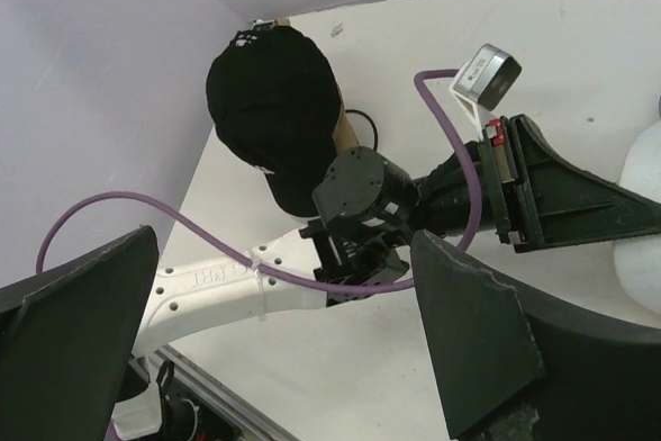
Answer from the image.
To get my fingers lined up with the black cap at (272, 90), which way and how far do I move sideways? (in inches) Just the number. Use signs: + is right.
-1.2
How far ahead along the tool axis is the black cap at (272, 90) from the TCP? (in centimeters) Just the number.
34.5
